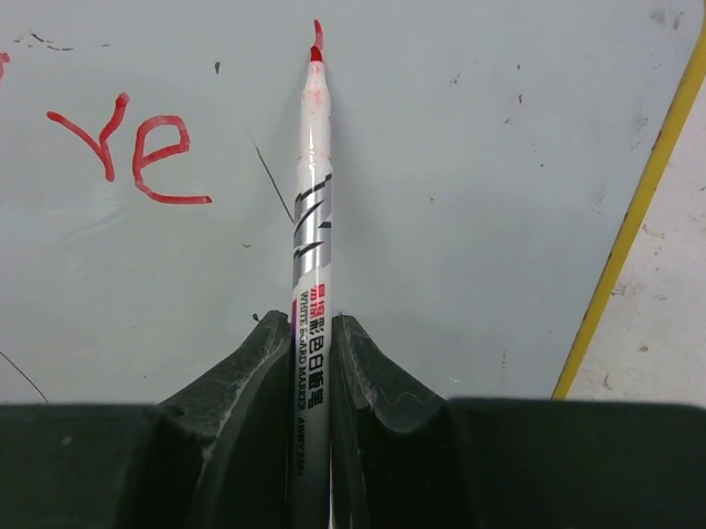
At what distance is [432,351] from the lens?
189mm

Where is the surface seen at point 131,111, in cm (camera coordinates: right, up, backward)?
(-6.5, 4.5, -13.6)

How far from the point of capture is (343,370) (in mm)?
94

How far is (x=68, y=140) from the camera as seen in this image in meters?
0.14

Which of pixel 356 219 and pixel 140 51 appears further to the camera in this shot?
pixel 356 219

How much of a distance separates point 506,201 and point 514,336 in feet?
0.19

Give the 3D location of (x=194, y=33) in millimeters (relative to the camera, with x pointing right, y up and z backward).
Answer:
(-43, 62, -125)

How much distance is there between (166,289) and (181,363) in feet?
0.12

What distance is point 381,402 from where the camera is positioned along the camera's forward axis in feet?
0.25

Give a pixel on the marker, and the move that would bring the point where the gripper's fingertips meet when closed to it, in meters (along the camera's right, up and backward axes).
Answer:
[310,220], offset (0.003, 0.029, 0.028)

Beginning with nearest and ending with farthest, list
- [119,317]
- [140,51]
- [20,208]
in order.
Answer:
1. [140,51]
2. [20,208]
3. [119,317]

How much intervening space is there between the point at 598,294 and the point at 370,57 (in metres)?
0.12

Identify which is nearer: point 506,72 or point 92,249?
point 506,72

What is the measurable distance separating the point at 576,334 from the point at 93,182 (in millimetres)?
179

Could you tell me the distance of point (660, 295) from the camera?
0.940ft

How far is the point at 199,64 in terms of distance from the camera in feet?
0.42

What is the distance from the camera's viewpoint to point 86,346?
186mm

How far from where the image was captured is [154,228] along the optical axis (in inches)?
6.17
